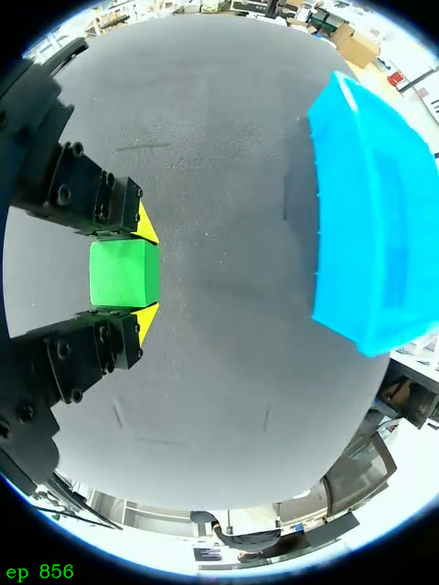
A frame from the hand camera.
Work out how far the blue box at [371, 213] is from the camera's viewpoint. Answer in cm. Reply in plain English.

Roughly 8.1 cm from the viewpoint.

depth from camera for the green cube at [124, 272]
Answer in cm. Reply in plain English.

9.5 cm from the camera.

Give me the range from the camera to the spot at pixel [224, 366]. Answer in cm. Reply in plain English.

About 14.6 cm from the camera.

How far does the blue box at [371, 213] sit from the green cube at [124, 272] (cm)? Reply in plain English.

Around 14.1 cm.

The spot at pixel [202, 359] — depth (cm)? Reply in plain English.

About 14.4 cm from the camera.

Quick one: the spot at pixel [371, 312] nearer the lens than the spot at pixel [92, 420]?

Yes

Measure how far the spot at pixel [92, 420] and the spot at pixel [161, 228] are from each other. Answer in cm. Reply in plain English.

Just about 22.1 cm.

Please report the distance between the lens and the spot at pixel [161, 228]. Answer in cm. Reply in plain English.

Close to 13.2 cm.

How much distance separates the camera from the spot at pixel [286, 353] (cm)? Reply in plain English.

About 15.1 cm.

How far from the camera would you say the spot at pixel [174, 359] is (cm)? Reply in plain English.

It's 14.1 cm away.

